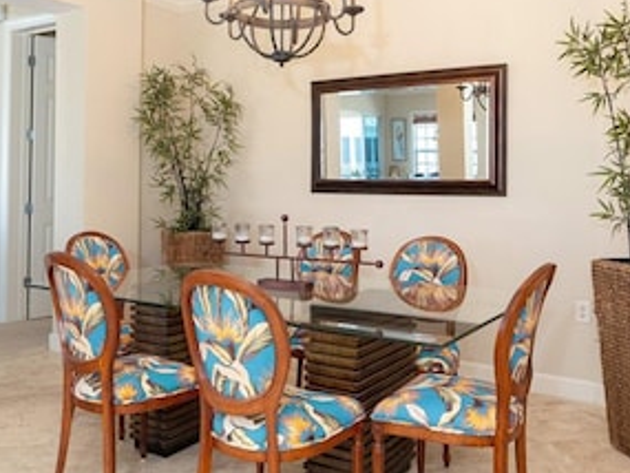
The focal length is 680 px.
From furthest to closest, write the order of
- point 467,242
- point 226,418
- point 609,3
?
point 467,242 → point 609,3 → point 226,418

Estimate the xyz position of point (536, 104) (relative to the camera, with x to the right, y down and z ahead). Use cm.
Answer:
(123, -74, 376)

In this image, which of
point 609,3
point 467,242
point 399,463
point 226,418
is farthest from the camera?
point 467,242

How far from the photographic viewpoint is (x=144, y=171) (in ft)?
16.0

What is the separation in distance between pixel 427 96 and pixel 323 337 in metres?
2.16

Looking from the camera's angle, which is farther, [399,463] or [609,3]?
[609,3]

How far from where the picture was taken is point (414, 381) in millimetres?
2476

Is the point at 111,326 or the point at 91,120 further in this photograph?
the point at 91,120

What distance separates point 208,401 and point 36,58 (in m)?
4.41

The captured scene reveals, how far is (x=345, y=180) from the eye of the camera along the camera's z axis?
4.42 meters

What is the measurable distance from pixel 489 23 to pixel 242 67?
1.79m

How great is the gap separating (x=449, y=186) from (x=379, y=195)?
0.48 metres

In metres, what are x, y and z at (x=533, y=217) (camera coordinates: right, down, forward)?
(1.22, -0.11, 3.82)

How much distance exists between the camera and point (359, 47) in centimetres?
433

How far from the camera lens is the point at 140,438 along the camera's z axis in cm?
294

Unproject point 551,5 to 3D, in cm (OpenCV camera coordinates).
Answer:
(130, -127, 368)

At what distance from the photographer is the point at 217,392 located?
2.02 meters

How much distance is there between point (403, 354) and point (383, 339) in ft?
1.52

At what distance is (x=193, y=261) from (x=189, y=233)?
0.23 m

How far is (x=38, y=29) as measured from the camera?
17.3 feet

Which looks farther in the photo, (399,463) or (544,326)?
(544,326)

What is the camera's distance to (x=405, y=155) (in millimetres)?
4191

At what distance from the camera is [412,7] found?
413 centimetres
